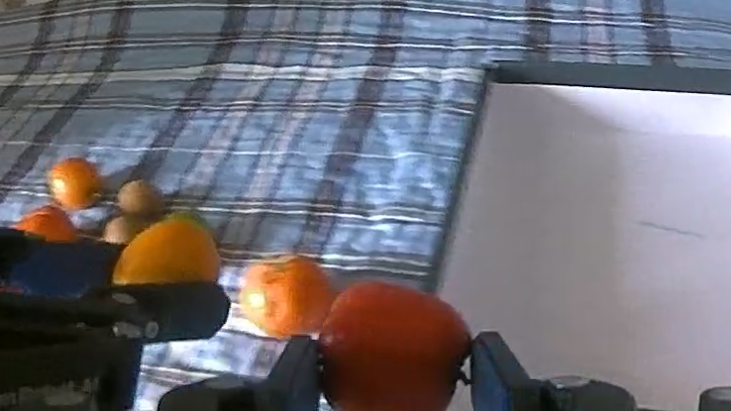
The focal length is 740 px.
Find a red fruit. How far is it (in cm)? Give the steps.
Position in the image: (391, 348)
Opposite edges: (320, 333), (457, 379)
Size in the image = √((457 - 320)² + (379 - 333)²) = 145 px
Actual size ≈ 2.8 cm
Depth = focal length · actual size / size in the image = 740 · 2.8 / 145 = 14.3 cm
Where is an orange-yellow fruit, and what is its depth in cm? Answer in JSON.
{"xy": [287, 294], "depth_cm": 31.1}
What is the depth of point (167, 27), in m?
0.58
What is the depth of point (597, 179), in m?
0.38
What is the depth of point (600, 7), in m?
0.53
